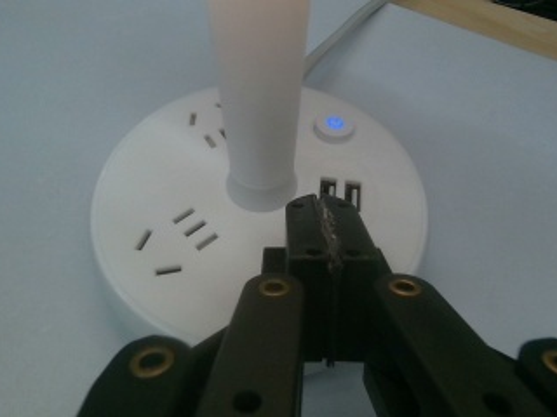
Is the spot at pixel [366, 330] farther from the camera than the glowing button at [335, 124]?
No.

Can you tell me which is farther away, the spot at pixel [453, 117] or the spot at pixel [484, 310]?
spot at pixel [453, 117]

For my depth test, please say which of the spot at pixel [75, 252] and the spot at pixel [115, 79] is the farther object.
spot at pixel [115, 79]

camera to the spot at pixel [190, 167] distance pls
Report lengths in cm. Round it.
13

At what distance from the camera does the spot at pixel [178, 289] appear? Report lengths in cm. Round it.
11

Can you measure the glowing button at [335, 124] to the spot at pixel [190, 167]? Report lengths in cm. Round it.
6

